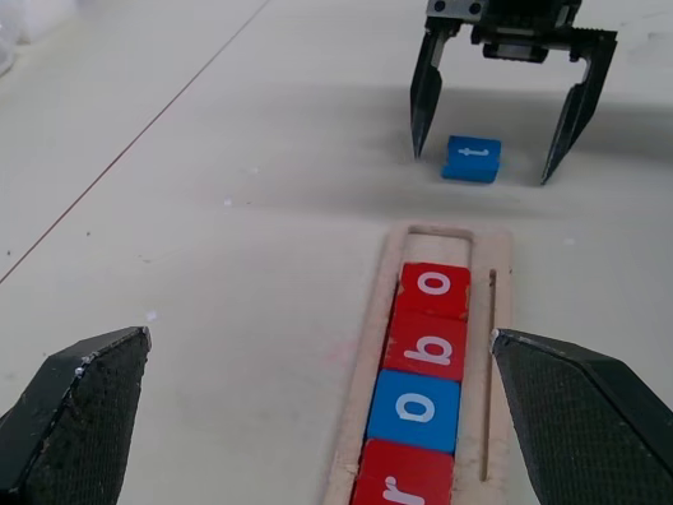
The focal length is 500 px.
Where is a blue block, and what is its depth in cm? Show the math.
Pixel: (416, 408)
Edges: (373, 402), (457, 418)
Span in pixels = √((457 - 373)² + (418 - 402)²) = 86 px
True span ≈ 3.0 cm
Distance = focal length · true span / span in pixels = 500 · 3.0 / 86 = 17.4 cm
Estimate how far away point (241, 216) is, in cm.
26.7
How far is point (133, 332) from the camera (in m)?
0.09
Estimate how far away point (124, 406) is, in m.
0.09
